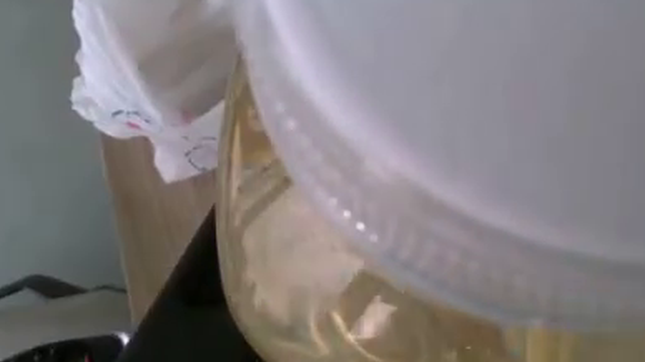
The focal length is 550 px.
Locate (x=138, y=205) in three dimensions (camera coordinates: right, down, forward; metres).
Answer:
(-0.139, 0.018, 0.433)

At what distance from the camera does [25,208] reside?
122.0cm

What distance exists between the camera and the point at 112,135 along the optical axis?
0.453 m

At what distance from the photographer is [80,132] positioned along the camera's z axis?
130.5cm

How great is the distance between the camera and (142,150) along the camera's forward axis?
457mm

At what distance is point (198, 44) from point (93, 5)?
0.315 feet

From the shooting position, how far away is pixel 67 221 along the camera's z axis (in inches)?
47.26

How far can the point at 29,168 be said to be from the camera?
1267mm

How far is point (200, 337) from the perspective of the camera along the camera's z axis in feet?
0.267

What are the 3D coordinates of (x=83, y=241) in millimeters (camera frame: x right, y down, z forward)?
(-489, 124, 1176)

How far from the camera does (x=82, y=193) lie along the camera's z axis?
4.043ft

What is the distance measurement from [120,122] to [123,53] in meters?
0.067

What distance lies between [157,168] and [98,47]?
102 mm

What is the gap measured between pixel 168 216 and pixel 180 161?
46mm

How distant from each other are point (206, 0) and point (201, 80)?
13.9 centimetres

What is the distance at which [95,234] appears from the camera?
118.3 cm

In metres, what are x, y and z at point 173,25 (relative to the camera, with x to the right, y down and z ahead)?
(-0.131, -0.139, 0.494)
